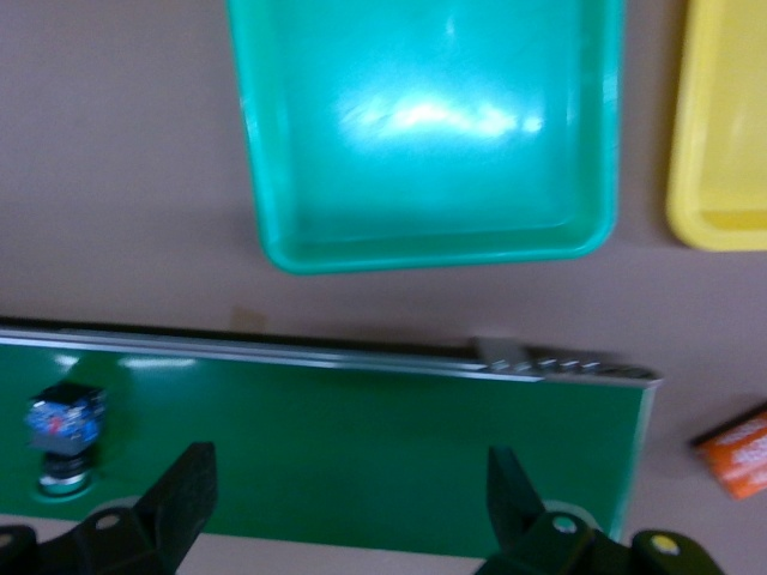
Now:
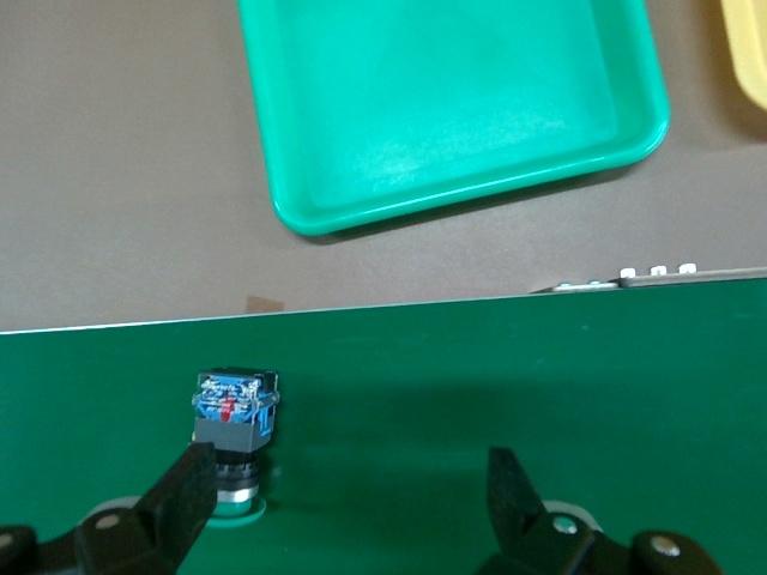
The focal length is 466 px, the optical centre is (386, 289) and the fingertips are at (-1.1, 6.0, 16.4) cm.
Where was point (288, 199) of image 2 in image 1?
[277, 239]
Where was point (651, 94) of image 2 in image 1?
[603, 204]
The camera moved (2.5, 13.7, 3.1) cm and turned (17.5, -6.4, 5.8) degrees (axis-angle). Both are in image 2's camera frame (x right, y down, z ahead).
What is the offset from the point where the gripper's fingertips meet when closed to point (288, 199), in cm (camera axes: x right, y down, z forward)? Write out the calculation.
In image 1: (277, 239)
Lens distortion: small
Corrected for the turn = (277, 239) rotated by (-17.5, 6.4, -5.8) degrees = (332, 391)
Shift in y = 391 − 199 = 192 px
Pixels from centre = 391 − 289 = 102 px
Depth = (focal length × move down − pixels from centre × move ahead) ÷ shift = (466 × 13.7 − 102 × 3.1) ÷ 192 = (6384.2 − 316.2) ÷ 192 = 6068 ÷ 192 = 31.6 cm
Right of the camera = (x − centre x) × depth ÷ focal length = (288 − 386) × 31.6 ÷ 466 = -6.6 cm
Down from the camera = (y − centre y) × depth ÷ focal length = (199 − 289) × 31.6 ÷ 466 = -6.1 cm
Offset = (right, down, depth) − fingertips = (-6.6, -6.1, 31.6) − (-1.1, 6.0, 16.4) = (-5.5, -12.1, 15.2) cm
Between the fingers? no
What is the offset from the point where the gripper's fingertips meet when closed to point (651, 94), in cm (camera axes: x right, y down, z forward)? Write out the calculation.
In image 1: (603, 204)
Lens distortion: small
Corrected for the turn = (603, 204) rotated by (-17.5, 6.4, -5.8) degrees = (663, 321)
Shift in y = 321 − 94 = 227 px
Pixels from centre = 321 − 289 = 32 px
Depth = (focal length × move down − pixels from centre × move ahead) ÷ shift = (466 × 13.7 − 32 × 3.1) ÷ 227 = (6384.2 − 99.2) ÷ 227 = 6285 ÷ 227 = 27.7 cm
Right of the camera ≈ 16.0 cm
Down from the camera ≈ -11.8 cm
Offset = (right, down, depth) − fingertips = (16.0, -11.8, 27.7) − (-1.1, 6.0, 16.4) = (17.1, -17.8, 11.3) cm
Between the fingers? no
